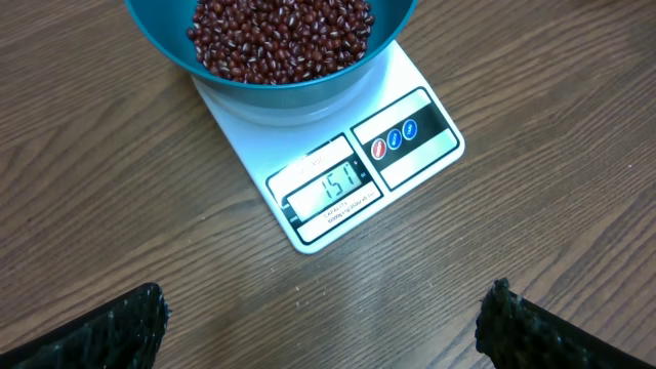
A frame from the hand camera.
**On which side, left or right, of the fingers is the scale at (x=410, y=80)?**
right

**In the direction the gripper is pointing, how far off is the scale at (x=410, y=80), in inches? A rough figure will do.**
about 8 inches

